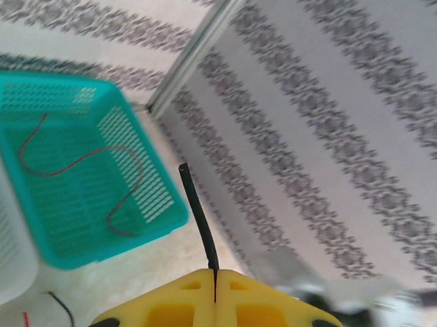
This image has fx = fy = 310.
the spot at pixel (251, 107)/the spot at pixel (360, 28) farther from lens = The spot at pixel (251, 107)
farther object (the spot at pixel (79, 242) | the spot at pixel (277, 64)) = The spot at pixel (277, 64)
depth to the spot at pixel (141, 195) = 62 centimeters
